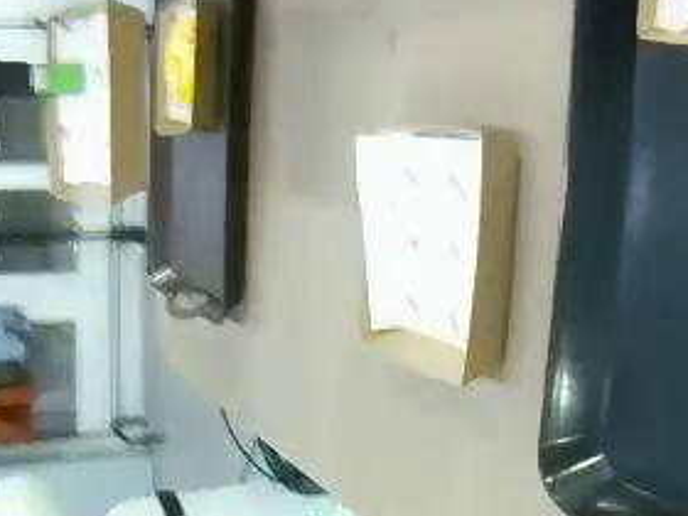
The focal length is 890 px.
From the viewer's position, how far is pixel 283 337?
77.9 cm

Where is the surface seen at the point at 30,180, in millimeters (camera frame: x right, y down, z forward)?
(-1455, -382, 3988)

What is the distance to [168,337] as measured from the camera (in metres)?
1.09

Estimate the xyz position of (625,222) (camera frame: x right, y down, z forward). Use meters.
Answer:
(0.133, -0.019, 0.408)

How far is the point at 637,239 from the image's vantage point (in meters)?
0.40

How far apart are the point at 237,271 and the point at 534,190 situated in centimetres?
43.9

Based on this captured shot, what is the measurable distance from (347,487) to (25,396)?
357.0 cm

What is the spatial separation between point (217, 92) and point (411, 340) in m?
0.43

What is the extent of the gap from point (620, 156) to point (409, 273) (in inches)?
8.07

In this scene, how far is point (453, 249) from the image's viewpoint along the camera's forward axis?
0.54m

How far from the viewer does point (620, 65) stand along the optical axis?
1.318 ft

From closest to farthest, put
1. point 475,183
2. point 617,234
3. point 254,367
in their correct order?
point 617,234 < point 475,183 < point 254,367

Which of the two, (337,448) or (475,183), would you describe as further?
(337,448)

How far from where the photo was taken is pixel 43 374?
13.447 ft

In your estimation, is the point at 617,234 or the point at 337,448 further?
the point at 337,448

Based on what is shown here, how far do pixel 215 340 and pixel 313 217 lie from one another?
0.891 ft

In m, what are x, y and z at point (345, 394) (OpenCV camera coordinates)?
(0.001, 0.104, 0.678)

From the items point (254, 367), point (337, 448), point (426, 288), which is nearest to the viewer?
point (426, 288)

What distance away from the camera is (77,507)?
4.20m

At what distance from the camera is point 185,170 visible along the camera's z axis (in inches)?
39.26

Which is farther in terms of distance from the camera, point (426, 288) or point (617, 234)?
point (426, 288)

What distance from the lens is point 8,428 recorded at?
3867mm

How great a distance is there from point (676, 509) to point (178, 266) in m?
0.75
